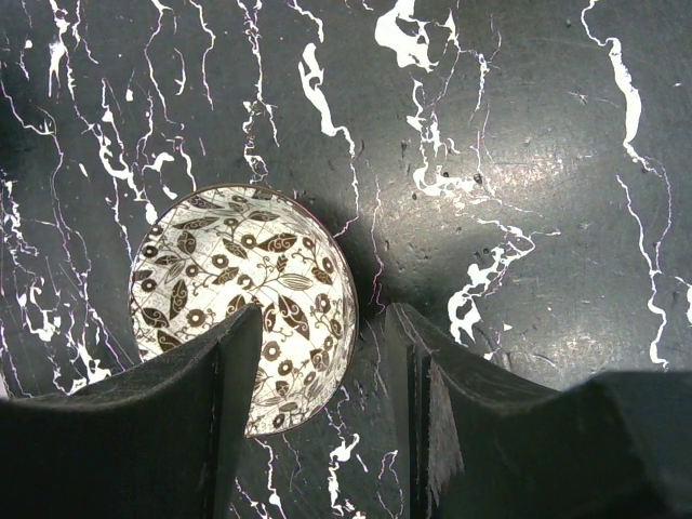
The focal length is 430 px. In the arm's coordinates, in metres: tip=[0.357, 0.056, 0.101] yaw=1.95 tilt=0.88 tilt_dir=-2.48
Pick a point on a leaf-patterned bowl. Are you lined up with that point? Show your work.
Leaf-patterned bowl: at (234, 245)
Where the gripper would land if it went straight down: (377, 287)
Gap right in the image ~ -0.075 m
Gap up in the image ~ 0.021 m
Image right, in the arm's axes = (cos(yaw), sin(yaw)) = (cos(1.95), sin(1.95)) = (-0.370, 0.929)
Image up, in the arm's axes = (-sin(yaw), cos(yaw)) = (-0.929, -0.370)
Move = gap right * image right + gap up * image up = -0.075 * (-0.370, 0.929) + 0.021 * (-0.929, -0.370) = (0.008, -0.077) m
Target = tip + move = (0.357, 0.056) + (0.008, -0.077) = (0.365, -0.021) m
Distance to move = sqrt(0.008**2 + (-0.077)**2) = 0.077 m
Lined up (within 0.02 m)? 0.077 >= 0.02, so no
